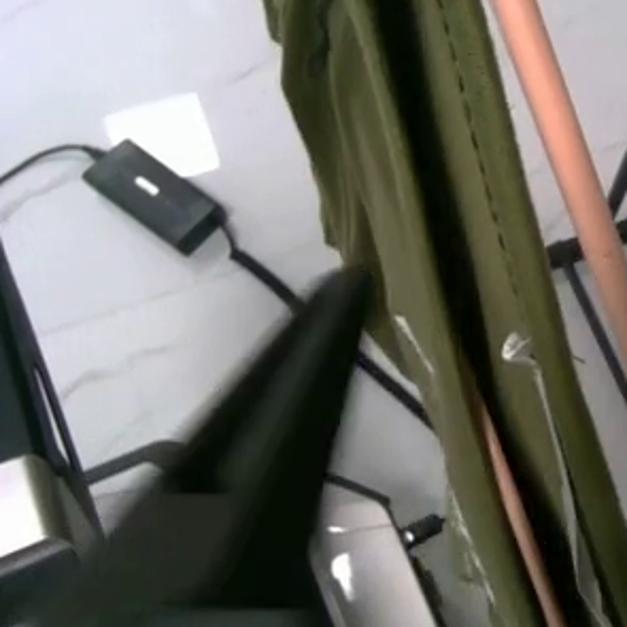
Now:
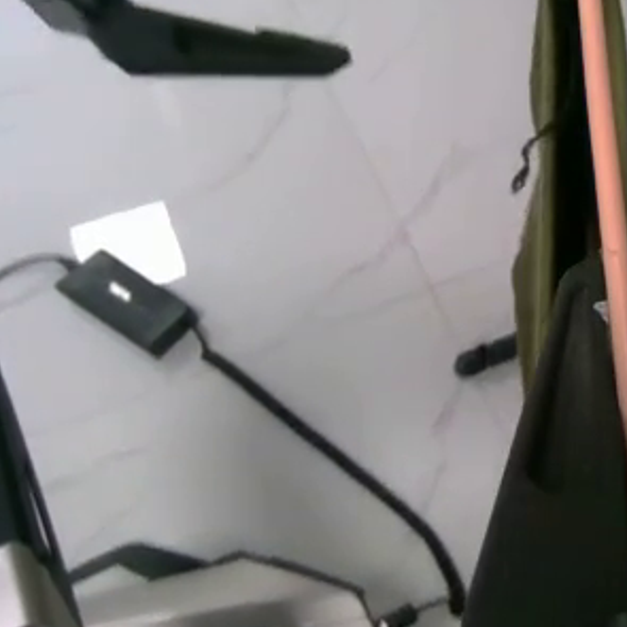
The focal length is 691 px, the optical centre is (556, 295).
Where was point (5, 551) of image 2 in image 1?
[20, 464]
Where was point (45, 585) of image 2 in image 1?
[63, 497]
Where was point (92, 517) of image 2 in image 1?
[121, 414]
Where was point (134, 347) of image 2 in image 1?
[162, 243]
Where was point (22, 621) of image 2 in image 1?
[40, 535]
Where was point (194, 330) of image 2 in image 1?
[222, 228]
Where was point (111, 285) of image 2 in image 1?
[138, 178]
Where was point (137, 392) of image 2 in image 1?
[166, 289]
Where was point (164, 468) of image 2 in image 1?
[194, 366]
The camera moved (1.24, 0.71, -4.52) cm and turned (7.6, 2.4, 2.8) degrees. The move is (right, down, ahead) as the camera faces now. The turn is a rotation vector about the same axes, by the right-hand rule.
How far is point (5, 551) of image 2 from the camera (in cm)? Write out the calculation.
Same point in image 1: (20, 464)
Lens distortion: too large to triangulate
Depth ≈ 38.9 cm
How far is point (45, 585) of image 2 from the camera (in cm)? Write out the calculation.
Same point in image 1: (63, 497)
Lens distortion: too large to triangulate
Depth ≈ 39.8 cm
